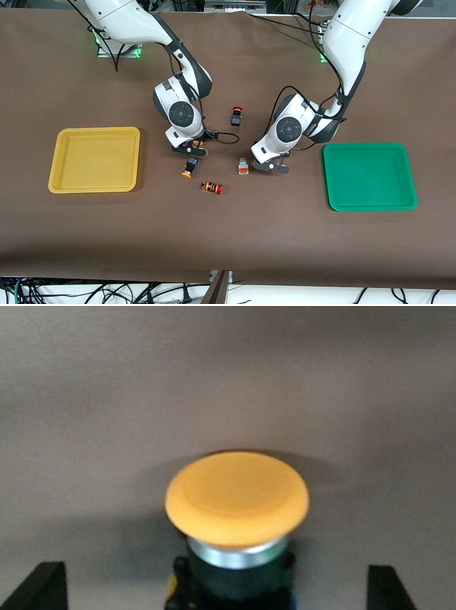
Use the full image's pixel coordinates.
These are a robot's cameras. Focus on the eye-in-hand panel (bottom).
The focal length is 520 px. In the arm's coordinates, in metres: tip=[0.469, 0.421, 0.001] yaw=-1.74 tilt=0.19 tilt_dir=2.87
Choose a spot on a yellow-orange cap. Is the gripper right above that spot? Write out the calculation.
Yellow-orange cap: pixel (237, 502)
Going straight down, the gripper lands at: (223, 578)
Gap right in the picture ~ 0.006 m
Gap up in the picture ~ 0.038 m
Picture right, in the arm's axes = (cos(yaw), sin(yaw)) = (cos(-1.74), sin(-1.74)) = (-0.168, -0.986)
Picture up, in the arm's axes = (-sin(yaw), cos(yaw)) = (0.986, -0.168)
Move = gap right * picture right + gap up * picture up = 0.006 * (-0.168, -0.986) + 0.038 * (0.986, -0.168) = (0.036, -0.012) m
New position = tip + move = (0.469, 0.421) + (0.036, -0.012) = (0.505, 0.409) m
Distance to move = sqrt(0.036**2 + (-0.012)**2) = 0.038 m
Lined up (within 0.02 m)? 0.038 >= 0.02, so no
